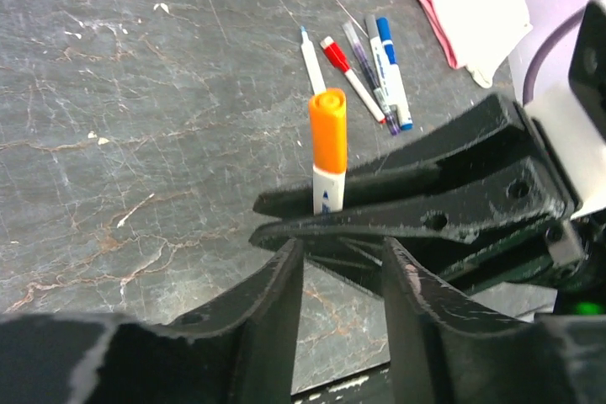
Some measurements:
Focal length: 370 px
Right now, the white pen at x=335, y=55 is 29.9 centimeters from the gripper tips.
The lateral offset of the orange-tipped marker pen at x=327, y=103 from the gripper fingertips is 0.4 centimeters left.
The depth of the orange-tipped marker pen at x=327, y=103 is 11.5 centimeters.
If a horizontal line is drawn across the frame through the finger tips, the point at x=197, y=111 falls above it.
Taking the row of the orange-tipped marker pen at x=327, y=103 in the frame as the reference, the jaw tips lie below it.
